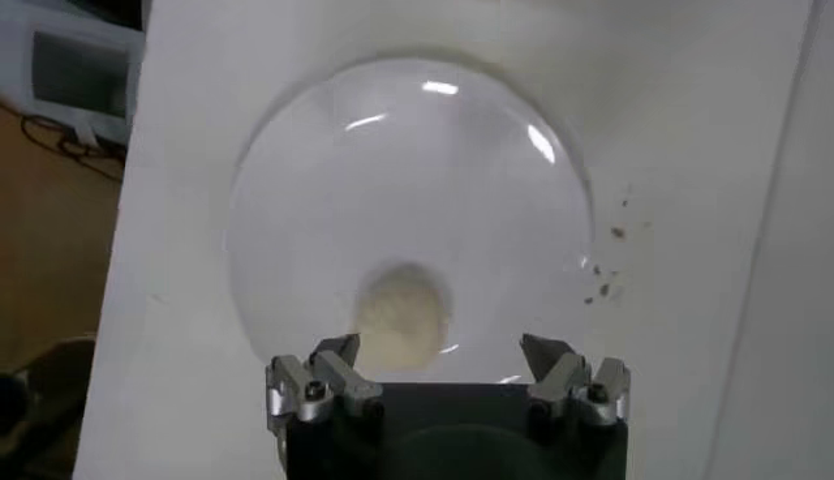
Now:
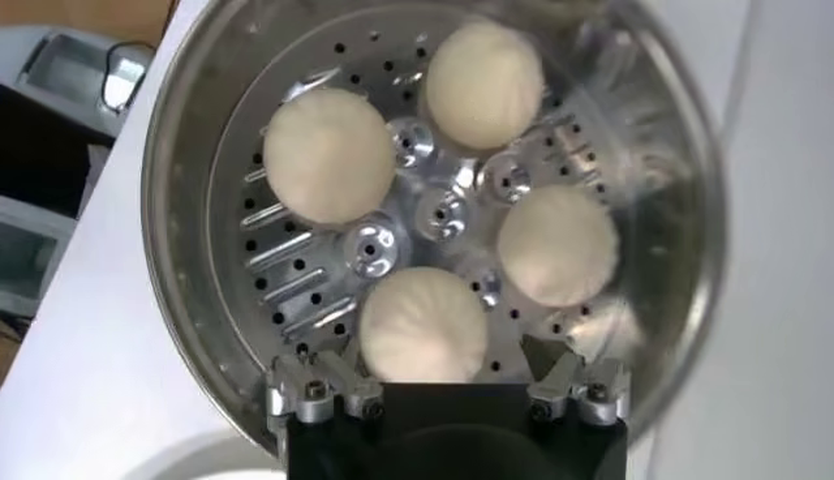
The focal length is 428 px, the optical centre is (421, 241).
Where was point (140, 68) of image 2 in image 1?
out of view
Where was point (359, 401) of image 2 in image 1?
moved
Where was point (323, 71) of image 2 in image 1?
out of view
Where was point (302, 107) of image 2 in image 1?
out of view
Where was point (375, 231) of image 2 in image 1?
out of view
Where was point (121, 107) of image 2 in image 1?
out of view
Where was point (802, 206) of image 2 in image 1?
out of view
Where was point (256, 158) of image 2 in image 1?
out of view
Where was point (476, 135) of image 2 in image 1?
out of view
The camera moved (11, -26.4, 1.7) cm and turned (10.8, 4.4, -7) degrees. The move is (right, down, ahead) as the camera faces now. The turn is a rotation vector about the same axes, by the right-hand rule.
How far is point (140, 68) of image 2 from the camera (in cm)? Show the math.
In image 1: out of view, so can't triangulate
Estimated depth ≈ 87.3 cm
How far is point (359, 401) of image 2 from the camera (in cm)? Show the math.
In image 1: it moved, so can't triangulate
Estimated depth ≈ 14.2 cm
